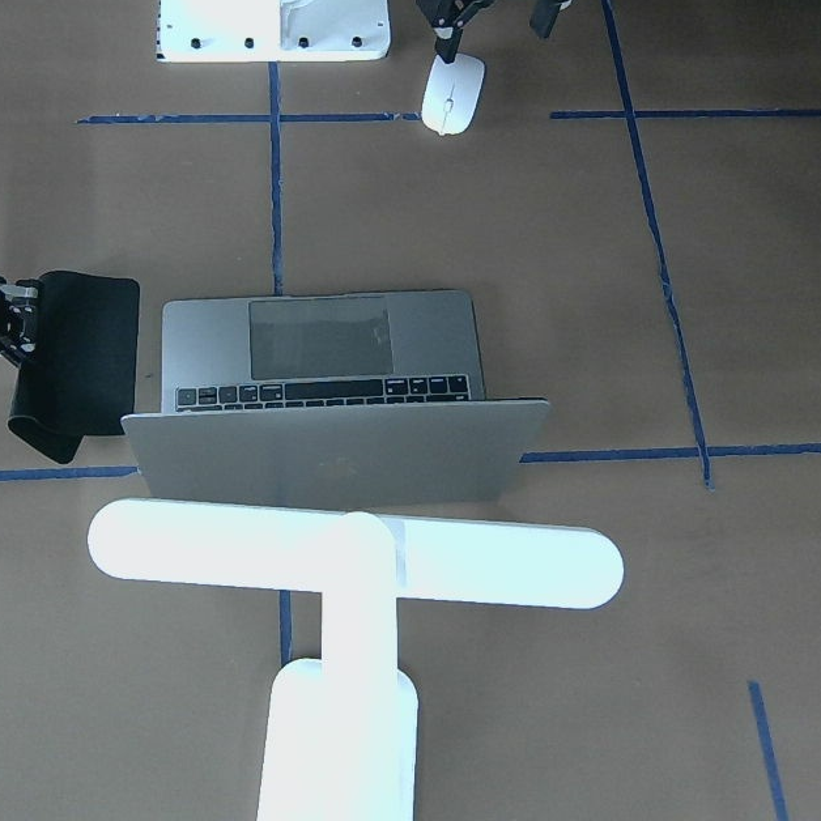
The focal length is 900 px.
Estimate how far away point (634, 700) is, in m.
0.764
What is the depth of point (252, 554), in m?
0.464
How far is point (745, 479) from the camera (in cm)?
84.8
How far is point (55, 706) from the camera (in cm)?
74.5
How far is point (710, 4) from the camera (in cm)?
109.2
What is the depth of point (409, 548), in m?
0.465
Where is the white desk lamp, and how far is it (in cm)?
(341, 732), 42.1 cm
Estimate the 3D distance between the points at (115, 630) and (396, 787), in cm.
41.9
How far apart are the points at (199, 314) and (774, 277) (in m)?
0.596
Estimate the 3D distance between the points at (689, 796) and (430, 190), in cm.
61.4
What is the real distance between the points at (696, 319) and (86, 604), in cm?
64.8
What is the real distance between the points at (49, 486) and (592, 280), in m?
0.569
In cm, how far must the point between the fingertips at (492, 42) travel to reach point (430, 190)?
24.3
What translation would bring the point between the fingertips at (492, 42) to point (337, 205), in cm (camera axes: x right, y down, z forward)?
-12.7, 9.7, 21.8
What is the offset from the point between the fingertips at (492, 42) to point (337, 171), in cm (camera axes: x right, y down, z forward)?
-12.7, 5.8, 23.3
